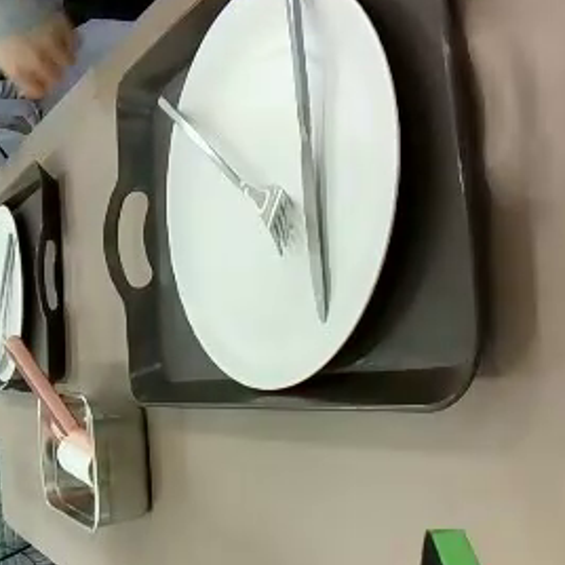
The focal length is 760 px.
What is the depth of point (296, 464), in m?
0.484
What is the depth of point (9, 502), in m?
1.213
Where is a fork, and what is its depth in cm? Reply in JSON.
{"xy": [270, 199], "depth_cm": 46.9}
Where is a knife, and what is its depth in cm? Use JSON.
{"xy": [313, 199], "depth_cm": 42.5}
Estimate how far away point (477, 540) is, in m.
0.350
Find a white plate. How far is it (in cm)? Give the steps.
Pixel: (3, 239)
Opposite edges: (2, 207), (2, 382)
Size in the image = 382 - 207 = 175 px
Actual size ~ 26.9 cm
Distance = focal length * actual size / size in the image = 760 * 26.9 / 175 = 116.8 cm
